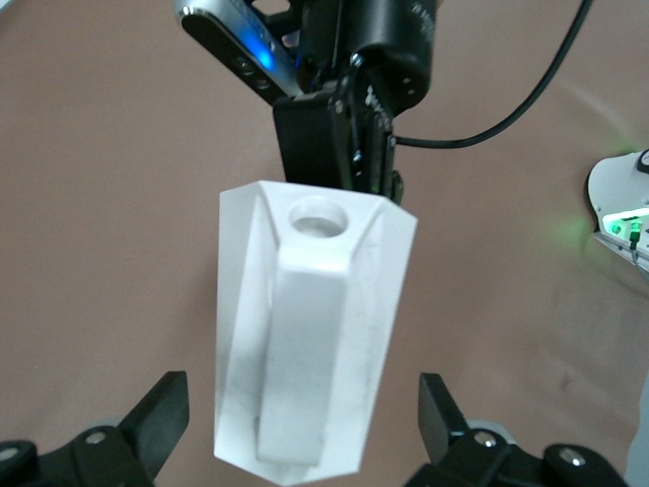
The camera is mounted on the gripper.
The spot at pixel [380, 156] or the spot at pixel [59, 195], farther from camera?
The spot at pixel [59, 195]

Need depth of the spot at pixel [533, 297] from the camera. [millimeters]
681 mm

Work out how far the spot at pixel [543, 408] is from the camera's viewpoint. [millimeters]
648 mm

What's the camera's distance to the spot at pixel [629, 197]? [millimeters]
695 mm

